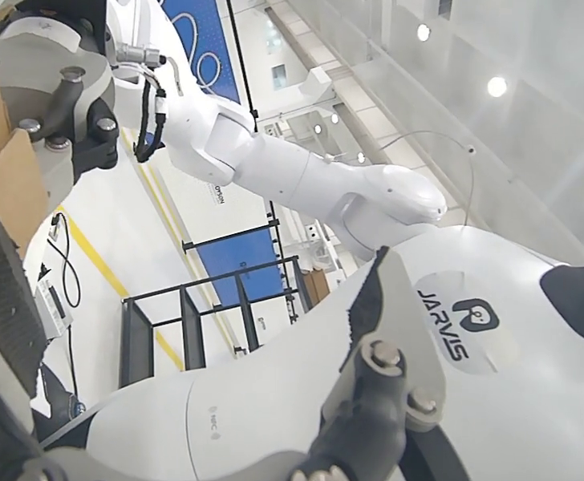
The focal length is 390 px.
- Tell me which of the surface at (53, 17) and the surface at (342, 314) is more distant from the lens.
= surface at (342, 314)
- Give me the depth of the surface at (243, 239). I need it in feet. Number only.
= 13.2
- depth from camera for the surface at (354, 47)
I need it in feet. Number only.
= 19.4
- Quick one: depth of the surface at (496, 191)? I need it in feet. Number only.
= 16.0
- How far back from the lens is the surface at (552, 114)? I need it in feet. Number only.
= 13.3
- depth of the surface at (103, 367)
I need it in feet. Number only.
= 5.8
